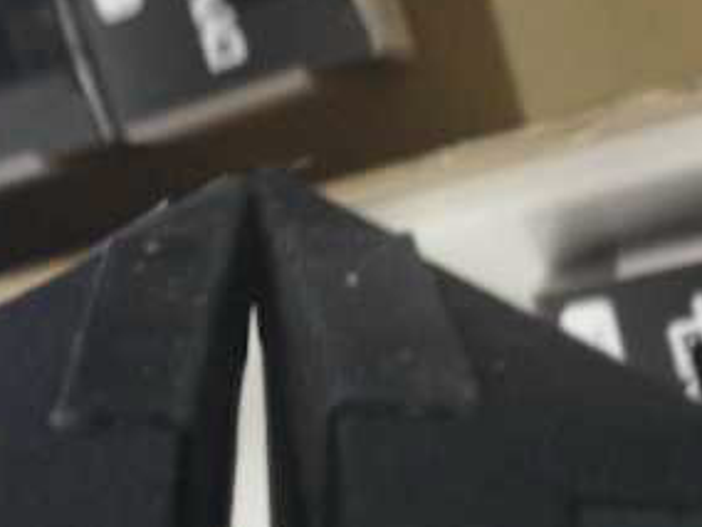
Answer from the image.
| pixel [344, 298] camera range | 11 cm |
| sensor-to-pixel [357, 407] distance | 10 cm |
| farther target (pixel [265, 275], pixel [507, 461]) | Pixel [265, 275] |
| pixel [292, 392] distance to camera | 12 cm |
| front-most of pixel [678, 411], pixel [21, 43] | Pixel [678, 411] |
